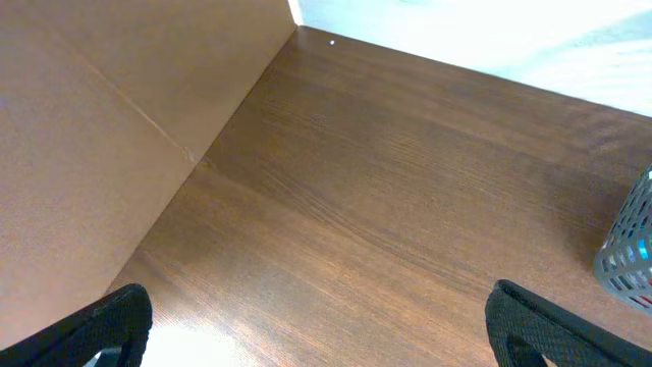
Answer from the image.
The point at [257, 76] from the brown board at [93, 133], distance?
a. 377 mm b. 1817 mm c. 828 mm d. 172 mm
a
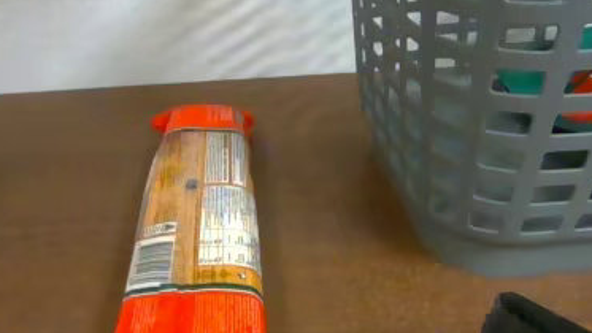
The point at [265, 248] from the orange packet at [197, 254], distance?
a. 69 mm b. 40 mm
a
